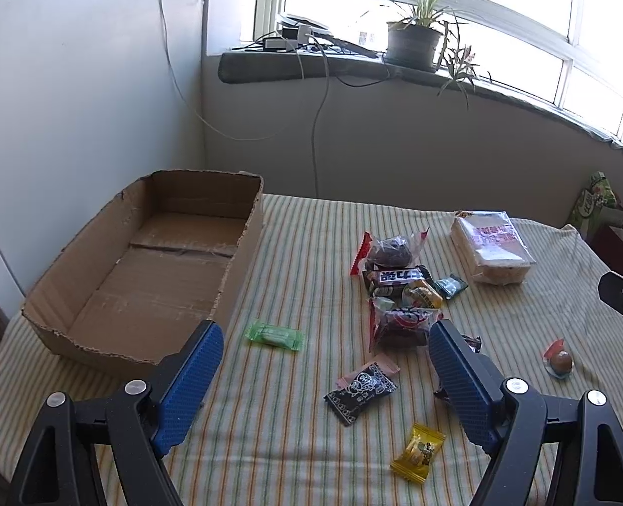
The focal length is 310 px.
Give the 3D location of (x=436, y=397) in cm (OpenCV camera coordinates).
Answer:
(9.9, 11.8, 21.6)

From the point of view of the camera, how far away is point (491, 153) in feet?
2.291

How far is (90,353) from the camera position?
0.156m

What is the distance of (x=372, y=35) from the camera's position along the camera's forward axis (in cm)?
115.6

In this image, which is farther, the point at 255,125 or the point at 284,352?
the point at 255,125

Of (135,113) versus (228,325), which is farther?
(135,113)

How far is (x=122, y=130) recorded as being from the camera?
40.9 centimetres

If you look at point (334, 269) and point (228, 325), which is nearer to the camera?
point (228, 325)

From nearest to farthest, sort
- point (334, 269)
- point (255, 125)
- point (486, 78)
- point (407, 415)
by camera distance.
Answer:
point (407, 415), point (334, 269), point (255, 125), point (486, 78)

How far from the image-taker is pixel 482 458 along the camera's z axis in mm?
168

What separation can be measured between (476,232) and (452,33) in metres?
0.514

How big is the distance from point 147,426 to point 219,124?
0.778m

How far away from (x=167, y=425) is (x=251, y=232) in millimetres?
248

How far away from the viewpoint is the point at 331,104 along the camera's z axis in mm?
664

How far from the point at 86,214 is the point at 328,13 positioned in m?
1.352

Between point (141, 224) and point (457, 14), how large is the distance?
60.78 inches

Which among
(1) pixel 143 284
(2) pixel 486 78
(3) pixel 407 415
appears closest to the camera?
(3) pixel 407 415

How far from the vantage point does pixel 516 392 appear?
6.3 cm

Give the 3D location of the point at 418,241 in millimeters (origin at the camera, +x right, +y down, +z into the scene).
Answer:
(114, -11, 314)

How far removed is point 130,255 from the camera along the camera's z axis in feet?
1.043

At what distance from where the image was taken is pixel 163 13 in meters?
0.394

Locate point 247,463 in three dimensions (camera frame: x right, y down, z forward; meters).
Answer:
(-0.044, 0.142, 0.170)

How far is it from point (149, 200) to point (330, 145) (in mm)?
481
